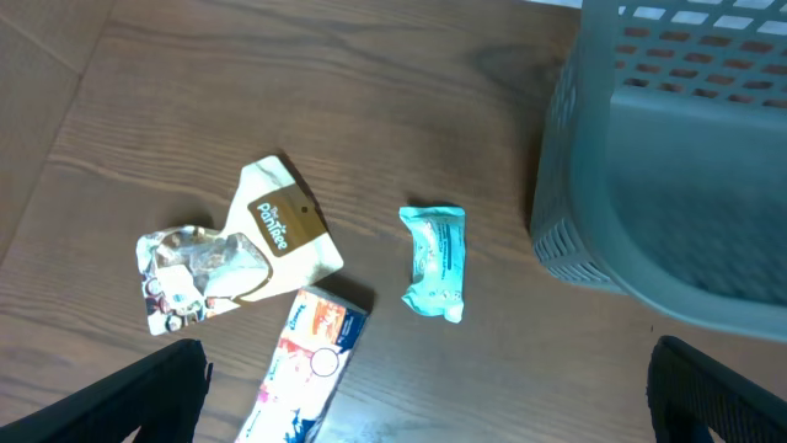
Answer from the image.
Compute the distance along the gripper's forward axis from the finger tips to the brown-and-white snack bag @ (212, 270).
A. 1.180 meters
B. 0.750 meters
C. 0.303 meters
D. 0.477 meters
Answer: C. 0.303 meters
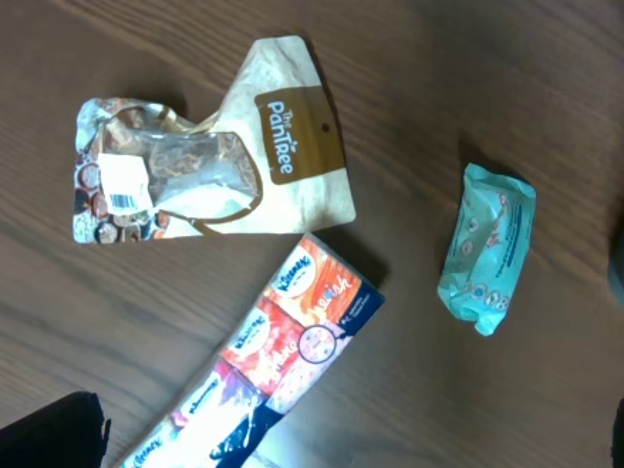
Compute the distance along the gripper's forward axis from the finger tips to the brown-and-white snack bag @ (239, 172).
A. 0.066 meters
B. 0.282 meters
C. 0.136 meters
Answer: B. 0.282 meters
